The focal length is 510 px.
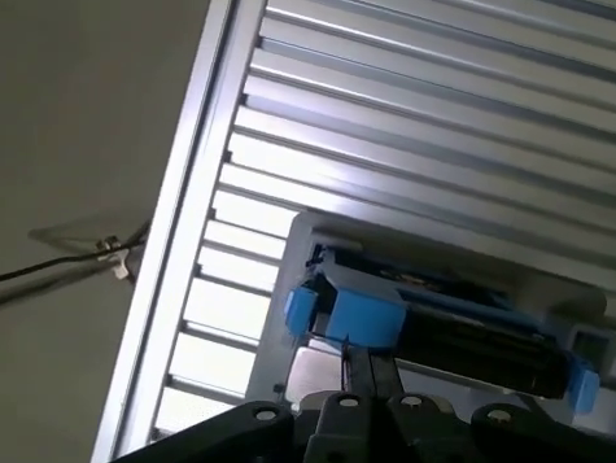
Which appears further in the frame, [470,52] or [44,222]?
[44,222]

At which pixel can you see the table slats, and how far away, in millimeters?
(341, 175), 340 millimeters

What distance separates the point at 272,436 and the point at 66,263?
1.18 m

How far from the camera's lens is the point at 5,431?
119.9 cm

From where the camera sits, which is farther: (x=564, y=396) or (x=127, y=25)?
(x=127, y=25)

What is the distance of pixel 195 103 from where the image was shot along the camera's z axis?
341 mm

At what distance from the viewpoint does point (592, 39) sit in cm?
32.2

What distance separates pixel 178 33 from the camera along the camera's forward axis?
107.1 centimetres

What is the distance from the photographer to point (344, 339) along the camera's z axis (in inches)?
7.34

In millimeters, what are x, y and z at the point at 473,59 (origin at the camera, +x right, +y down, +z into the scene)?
(111, -115, 328)

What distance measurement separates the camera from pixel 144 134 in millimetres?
1094

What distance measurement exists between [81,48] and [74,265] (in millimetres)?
472

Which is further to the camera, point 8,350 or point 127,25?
point 8,350

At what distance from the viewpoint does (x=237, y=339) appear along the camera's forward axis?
0.35 m

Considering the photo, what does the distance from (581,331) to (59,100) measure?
111.8 centimetres

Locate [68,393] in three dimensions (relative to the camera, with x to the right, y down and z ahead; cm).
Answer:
(-53.9, 36.4, 117.6)

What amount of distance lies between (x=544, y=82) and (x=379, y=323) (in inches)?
9.20

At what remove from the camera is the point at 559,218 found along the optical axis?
1.088 feet
